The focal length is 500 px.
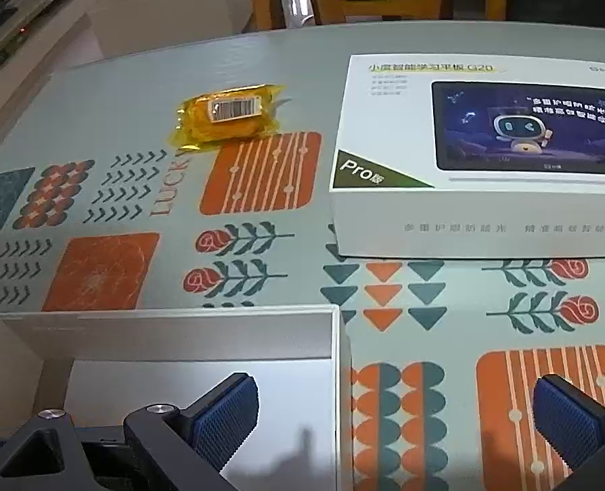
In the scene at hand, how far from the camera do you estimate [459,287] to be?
343 mm

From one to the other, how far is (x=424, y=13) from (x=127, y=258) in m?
0.60

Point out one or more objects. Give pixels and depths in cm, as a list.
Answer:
- closed white tablet carton [507, 157]: 31.8 cm
- white box [165, 322]: 29.4 cm

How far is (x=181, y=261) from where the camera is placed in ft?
1.33

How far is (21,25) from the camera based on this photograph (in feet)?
7.61

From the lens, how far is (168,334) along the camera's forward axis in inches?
11.99

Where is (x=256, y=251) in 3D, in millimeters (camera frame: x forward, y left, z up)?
(397, 37, -4)

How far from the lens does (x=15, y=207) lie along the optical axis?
1.639 feet

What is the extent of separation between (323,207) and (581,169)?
20.6cm

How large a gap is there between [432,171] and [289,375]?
0.16 metres

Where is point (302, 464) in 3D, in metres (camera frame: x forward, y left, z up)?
(0.276, 0.004, -0.128)

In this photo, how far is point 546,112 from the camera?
344 mm

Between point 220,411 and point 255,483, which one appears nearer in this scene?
point 220,411

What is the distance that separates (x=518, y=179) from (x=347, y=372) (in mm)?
165

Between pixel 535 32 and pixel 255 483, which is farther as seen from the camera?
pixel 535 32

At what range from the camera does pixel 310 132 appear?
0.48m

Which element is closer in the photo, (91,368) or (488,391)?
(488,391)

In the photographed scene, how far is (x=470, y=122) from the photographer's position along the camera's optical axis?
13.64 inches
